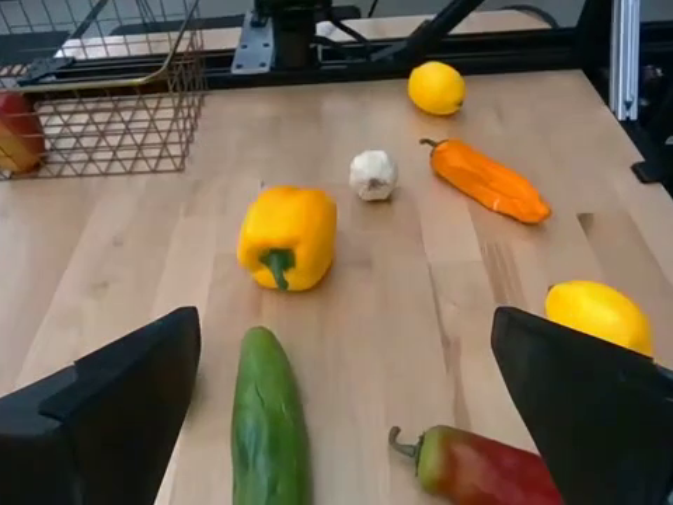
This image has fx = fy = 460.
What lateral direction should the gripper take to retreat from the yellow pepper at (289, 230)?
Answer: Right
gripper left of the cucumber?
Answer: No
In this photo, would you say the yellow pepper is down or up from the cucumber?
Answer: Up
